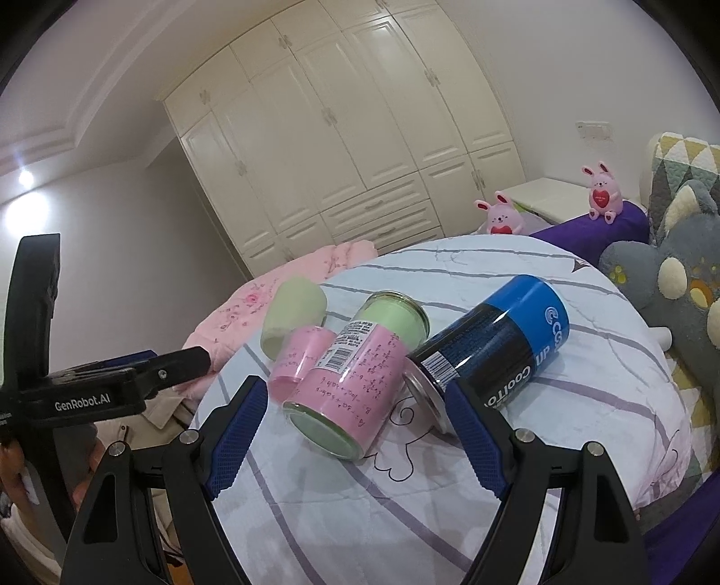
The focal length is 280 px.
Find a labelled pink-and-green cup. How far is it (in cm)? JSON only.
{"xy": [351, 382], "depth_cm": 17.5}
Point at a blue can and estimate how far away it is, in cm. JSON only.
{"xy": [490, 355], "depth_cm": 14.3}
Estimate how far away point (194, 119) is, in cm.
162.5
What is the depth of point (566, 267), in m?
0.239
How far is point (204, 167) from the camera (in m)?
1.858
